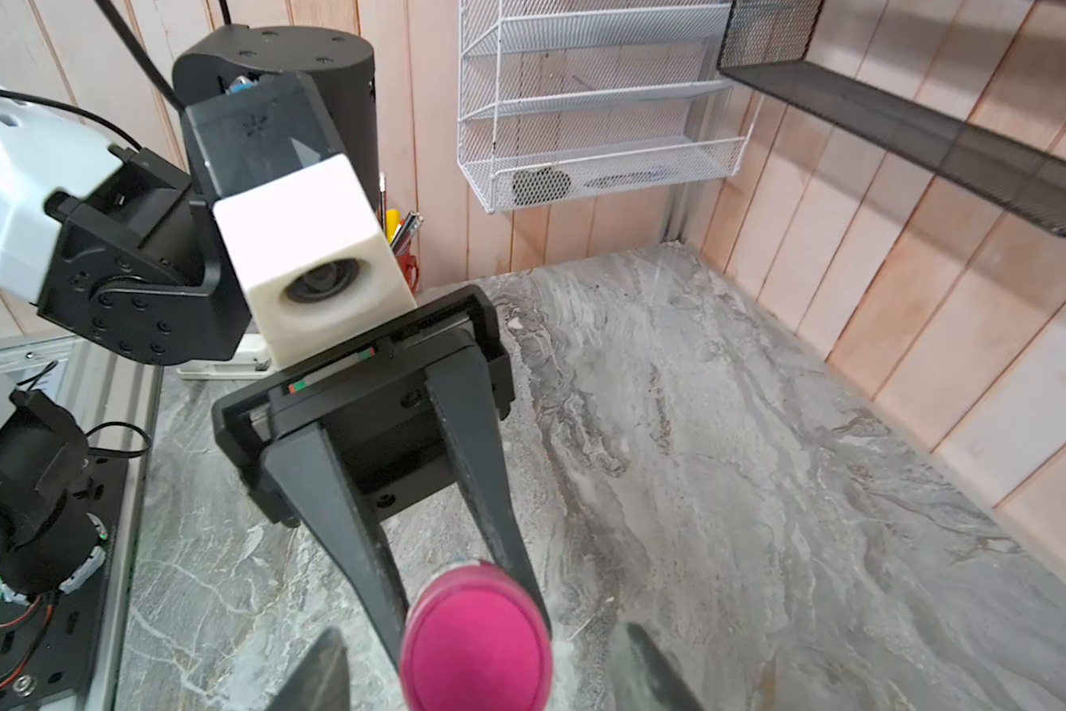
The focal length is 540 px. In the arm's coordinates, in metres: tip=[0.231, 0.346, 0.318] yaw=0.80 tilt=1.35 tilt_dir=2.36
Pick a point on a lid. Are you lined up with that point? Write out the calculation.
Lid: at (474, 676)
Where the gripper would land if lowered vertically: (487, 704)
Offset right in the picture ≈ -0.002 m
Offset up in the picture ≈ 0.005 m
Picture right, in the arm's axes = (cos(yaw), sin(yaw)) = (cos(0.80), sin(0.80)) = (0.697, 0.717)
Picture up, in the arm's axes = (-sin(yaw), cos(yaw)) = (-0.717, 0.697)
Move = offset right × picture right + offset up × picture up = -0.002 × (0.697, 0.717) + 0.005 × (-0.717, 0.697) = (-0.005, 0.002) m
Target = tip + move = (0.231, 0.346) + (-0.005, 0.002) = (0.226, 0.348) m
Length of the move = √((-0.005)² + 0.002²) = 0.005 m
Lined up (within 0.02 m)? 0.005 < 0.02, so yes
